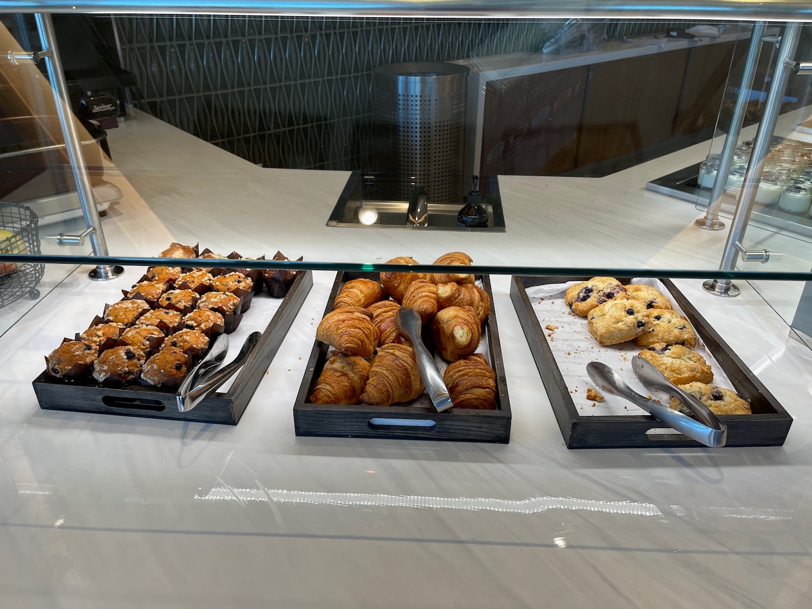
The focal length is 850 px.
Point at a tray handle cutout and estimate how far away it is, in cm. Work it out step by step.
Pixel: (401, 425)
Edges: (366, 423), (436, 425)
Size in pixels = √((436 - 366)² + (425 - 423)²) = 70 px
True size ≈ 9.6 cm
Distance = focal length · true size / size in pixels = 850 · 9.6 / 70 = 116.6 cm
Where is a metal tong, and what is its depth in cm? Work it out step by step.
Pixel: (659, 409)
Edges: (586, 365), (726, 440)
Size in pixels = √((726 - 586)² + (440 - 365)²) = 159 px
True size ≈ 20.2 cm
Distance = focal length · true size / size in pixels = 850 · 20.2 / 159 = 108.0 cm
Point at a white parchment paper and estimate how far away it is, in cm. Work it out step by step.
Pixel: (588, 351)
Edges: (528, 297), (731, 388)
Size in pixels = √((731 - 528)² + (388 - 297)²) = 222 px
True size ≈ 33.4 cm
Distance = focal length · true size / size in pixels = 850 · 33.4 / 222 = 127.9 cm
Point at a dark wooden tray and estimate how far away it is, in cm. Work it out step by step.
Pixel: (165, 397)
Edges: (40, 407), (308, 292)
Size in pixels = √((308 - 40)² + (407 - 292)²) = 292 px
True size ≈ 41.3 cm
Distance = focal length · true size / size in pixels = 850 · 41.3 / 292 = 120.2 cm
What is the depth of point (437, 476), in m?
1.14
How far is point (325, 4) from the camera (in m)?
0.98
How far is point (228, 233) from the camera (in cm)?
100.2
